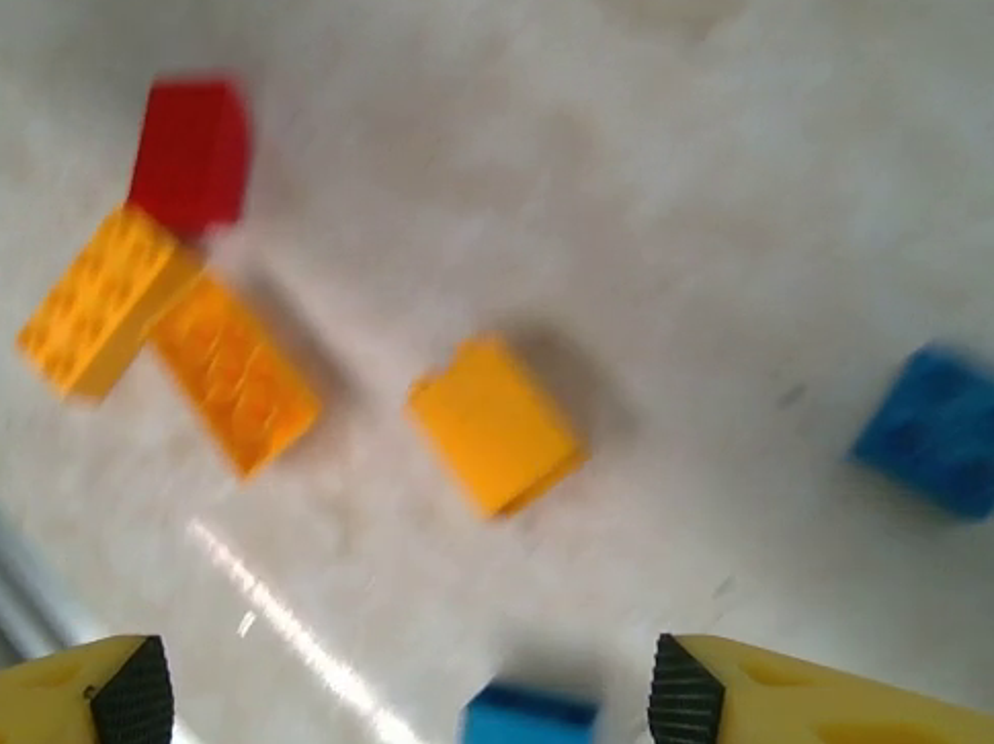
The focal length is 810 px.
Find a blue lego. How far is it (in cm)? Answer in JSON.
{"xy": [956, 429], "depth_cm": 18.7}
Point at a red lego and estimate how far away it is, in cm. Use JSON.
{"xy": [195, 142], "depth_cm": 26.7}
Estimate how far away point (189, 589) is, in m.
0.26
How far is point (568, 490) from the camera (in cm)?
23.2
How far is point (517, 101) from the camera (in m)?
0.26
